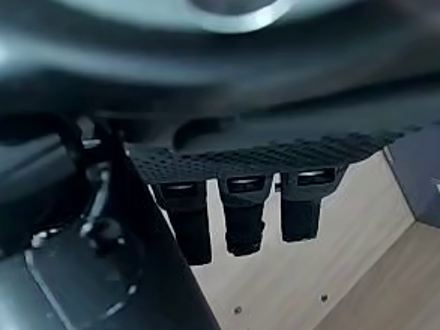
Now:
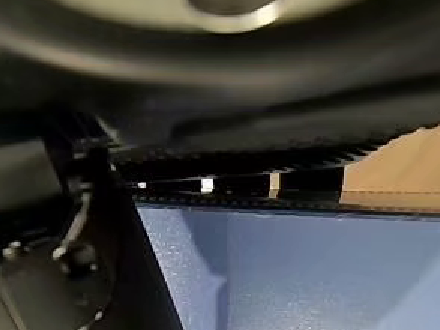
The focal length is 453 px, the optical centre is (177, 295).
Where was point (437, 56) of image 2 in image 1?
on the gripper
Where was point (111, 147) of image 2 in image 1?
on the gripper
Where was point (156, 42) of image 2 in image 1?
on the gripper
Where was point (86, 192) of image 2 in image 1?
on the gripper
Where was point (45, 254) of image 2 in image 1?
on the gripper
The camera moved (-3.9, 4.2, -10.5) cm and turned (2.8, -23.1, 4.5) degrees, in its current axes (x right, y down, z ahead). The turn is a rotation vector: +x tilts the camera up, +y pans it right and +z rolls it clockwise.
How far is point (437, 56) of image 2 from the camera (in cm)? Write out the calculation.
Same point in image 1: it moves with the camera, so can't triangulate
Depth: about 4.6 cm
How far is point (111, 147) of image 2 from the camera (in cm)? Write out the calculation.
Same point in image 1: it moves with the camera, so can't triangulate
Depth: about 6.1 cm
